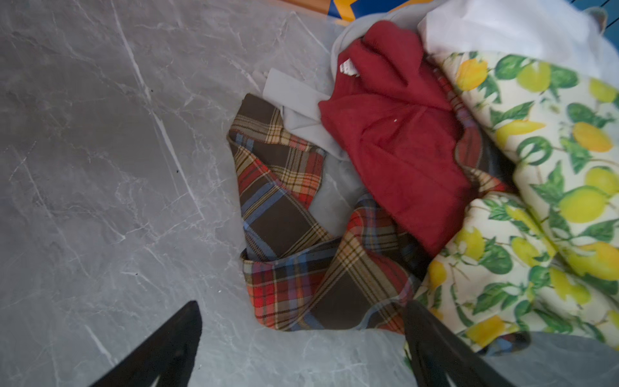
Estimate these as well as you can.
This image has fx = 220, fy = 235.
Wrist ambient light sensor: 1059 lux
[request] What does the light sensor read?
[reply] The wrist ambient light sensor reads 1059 lux.
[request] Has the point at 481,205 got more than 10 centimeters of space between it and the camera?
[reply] yes
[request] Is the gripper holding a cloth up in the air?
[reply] No, the cloths are lying down.
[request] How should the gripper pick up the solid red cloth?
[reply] Pinch a raised fold gently and lift slowly so it doesn't drag the other fabrics along.
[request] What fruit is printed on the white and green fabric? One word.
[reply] Lemon
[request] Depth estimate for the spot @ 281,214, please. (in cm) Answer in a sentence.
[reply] Relative to the camera, the spot @ 281,214 sits at a depth of 21.1 centimeters.
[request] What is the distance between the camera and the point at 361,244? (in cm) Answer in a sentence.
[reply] Measured from the camera, the point at 361,244 is 20.8 centimeters away.
